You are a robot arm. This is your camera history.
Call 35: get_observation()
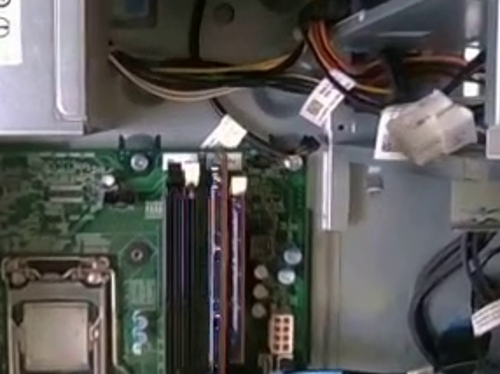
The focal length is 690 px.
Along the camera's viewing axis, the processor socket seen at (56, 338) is 12 inches out.
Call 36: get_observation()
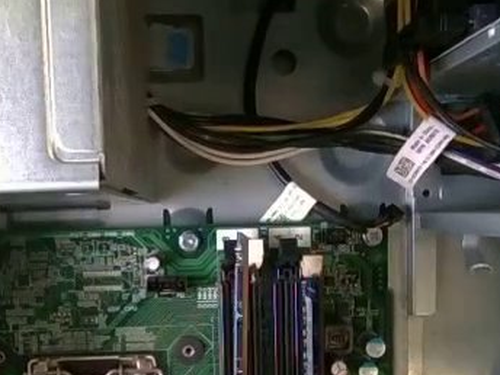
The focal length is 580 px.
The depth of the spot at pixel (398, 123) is 9 inches.
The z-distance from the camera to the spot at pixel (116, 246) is 9 inches.
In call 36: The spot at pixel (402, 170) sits 8 inches from the camera.
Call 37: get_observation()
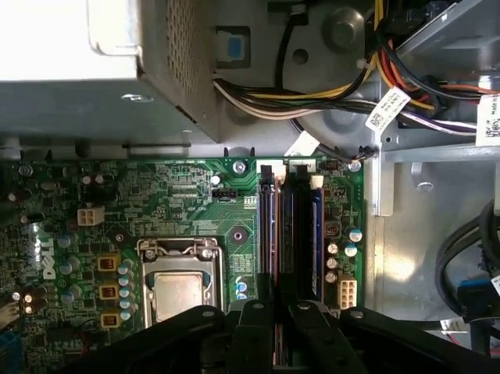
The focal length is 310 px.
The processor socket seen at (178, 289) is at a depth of 8 inches.
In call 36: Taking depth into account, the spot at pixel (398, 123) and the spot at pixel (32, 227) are 6 inches apart.
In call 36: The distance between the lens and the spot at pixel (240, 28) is 9 inches.
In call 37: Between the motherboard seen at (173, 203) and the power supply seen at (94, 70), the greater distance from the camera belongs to the motherboard.
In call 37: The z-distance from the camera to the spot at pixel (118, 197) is 8 inches.
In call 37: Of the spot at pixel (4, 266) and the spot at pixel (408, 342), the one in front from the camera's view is the spot at pixel (408, 342).
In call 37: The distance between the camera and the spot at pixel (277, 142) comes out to 8 inches.
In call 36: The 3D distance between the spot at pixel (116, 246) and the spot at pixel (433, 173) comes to 5 inches.
